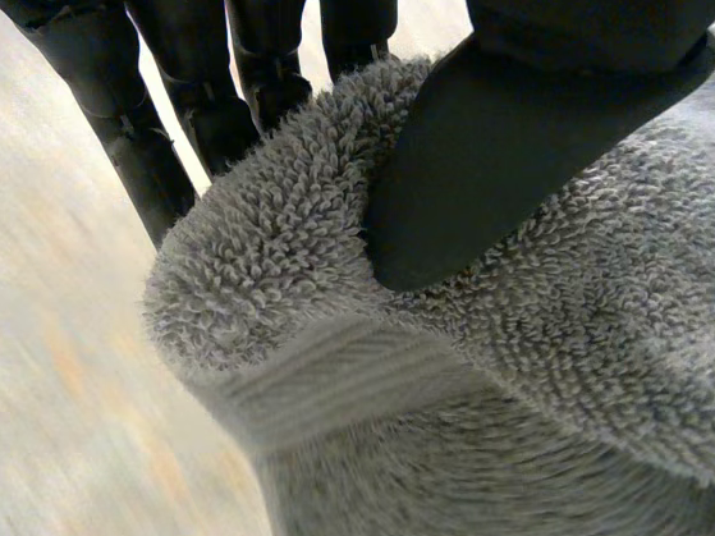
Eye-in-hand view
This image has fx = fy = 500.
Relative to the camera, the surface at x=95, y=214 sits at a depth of 58.9 centimeters.
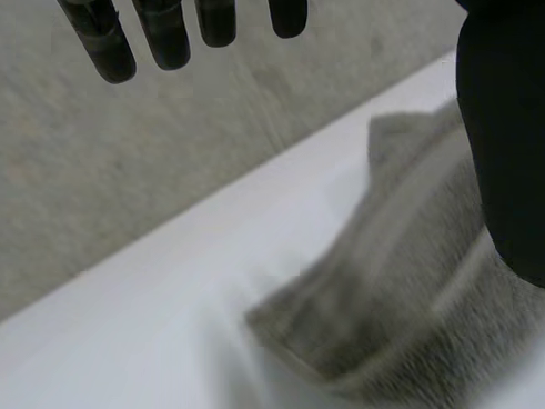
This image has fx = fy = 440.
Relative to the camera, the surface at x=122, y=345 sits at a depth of 38.6 centimeters.
